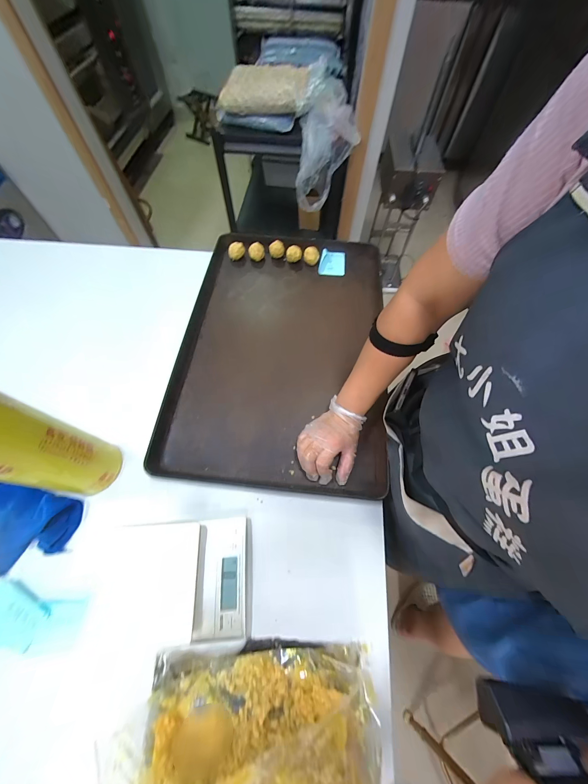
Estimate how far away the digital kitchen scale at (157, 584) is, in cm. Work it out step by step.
Endpoints: (86, 565), (248, 565)
Actual size ≈ 23.2 cm
Size in pixels = 248 − 86 = 162 px
Focal length ≈ 280 px
Depth = focal length × actual size ÷ size in pixels = 280 × 23.2 ÷ 162 = 40.1 cm
